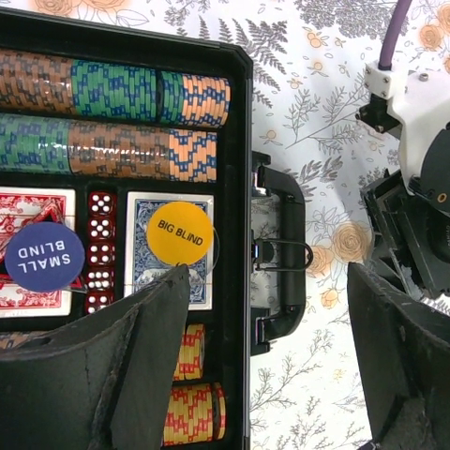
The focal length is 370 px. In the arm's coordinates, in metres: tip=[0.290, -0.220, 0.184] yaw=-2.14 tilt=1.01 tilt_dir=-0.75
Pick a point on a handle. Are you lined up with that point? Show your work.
Handle: at (269, 182)
Spot straight below the gripper: (217, 273)
Offset right in the picture ≈ 0.039 m
Offset up in the picture ≈ 0.072 m
Picture right, in the arm's axes = (cos(yaw), sin(yaw)) = (cos(-2.14), sin(-2.14)) = (-0.539, -0.842)
Picture up, in the arm's axes = (-sin(yaw), cos(yaw)) = (0.842, -0.539)
Move = offset right × picture right + offset up × picture up = 0.039 × (-0.539, -0.842) + 0.072 × (0.842, -0.539) = (0.040, -0.072) m
Goal = tip + move = (0.290, -0.220) + (0.040, -0.072) = (0.330, -0.292) m
Distance to move = √(0.040² + (-0.072)²) = 0.082 m
Lined up (within 0.02 m)? 0.082 ≥ 0.02, so no
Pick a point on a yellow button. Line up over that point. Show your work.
Yellow button: at (179, 229)
Spot straight below the gripper: (217, 273)
Offset right in the picture ≈ -0.030 m
Offset up in the picture ≈ 0.032 m
Picture right, in the arm's axes = (cos(yaw), sin(yaw)) = (cos(-2.14), sin(-2.14)) = (-0.539, -0.842)
Picture up, in the arm's axes = (-sin(yaw), cos(yaw)) = (0.842, -0.539)
Move = offset right × picture right + offset up × picture up = -0.030 × (-0.539, -0.842) + 0.032 × (0.842, -0.539) = (0.043, 0.008) m
Goal = tip + move = (0.290, -0.220) + (0.043, 0.008) = (0.333, -0.212) m
Distance to move = √(0.043² + 0.008²) = 0.044 m
Lined up before moving (within 0.02 m)? 0.044 ≥ 0.02, so no
